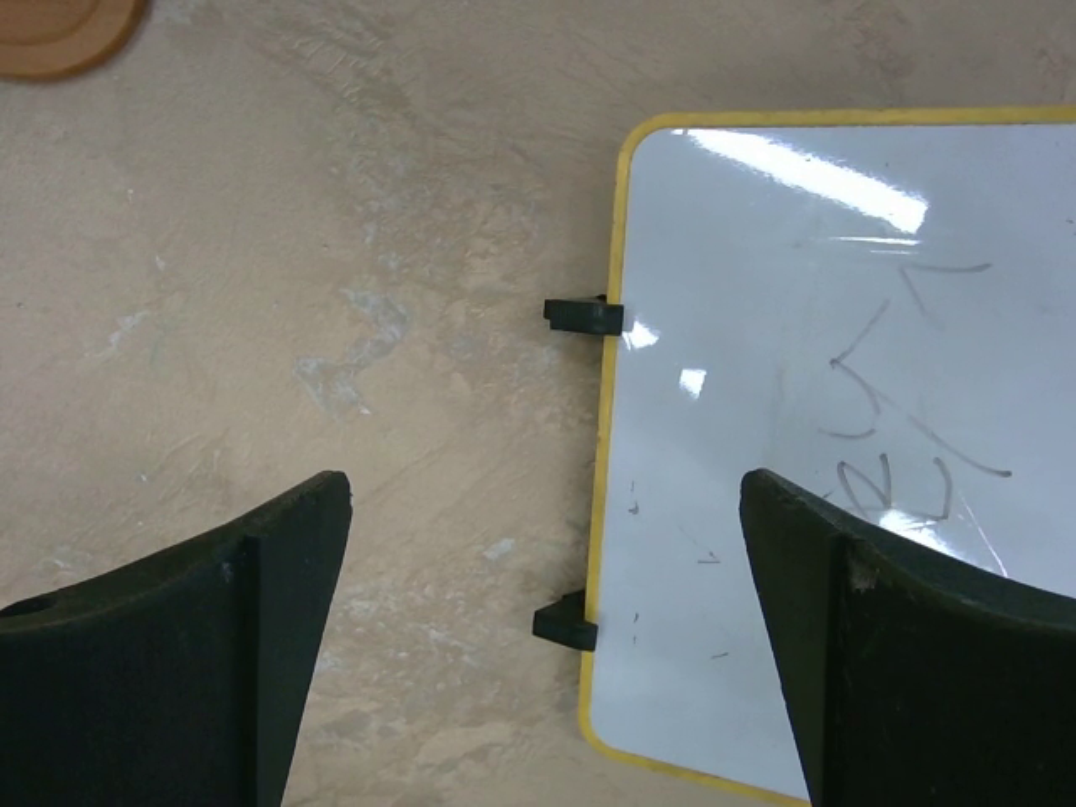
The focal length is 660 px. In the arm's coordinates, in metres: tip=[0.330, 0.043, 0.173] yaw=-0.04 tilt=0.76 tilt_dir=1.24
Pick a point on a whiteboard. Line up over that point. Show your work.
Whiteboard: at (846, 295)
Where the gripper would land: (454, 390)
Offset right in the picture ≈ 0.144 m
Offset up in the picture ≈ 0.042 m
Picture right, in the arm's axes = (cos(yaw), sin(yaw)) = (cos(-0.04), sin(-0.04)) = (0.999, -0.040)
Picture up, in the arm's axes = (-sin(yaw), cos(yaw)) = (0.040, 0.999)
Move = offset right × picture right + offset up × picture up = 0.144 × (0.999, -0.040) + 0.042 × (0.040, 0.999) = (0.146, 0.036) m
Goal = tip + move = (0.330, 0.043) + (0.146, 0.036) = (0.476, 0.079) m
Length of the move = √(0.146² + 0.036²) = 0.150 m
Lined up before moving (within 0.02 m)? 0.150 ≥ 0.02, so no
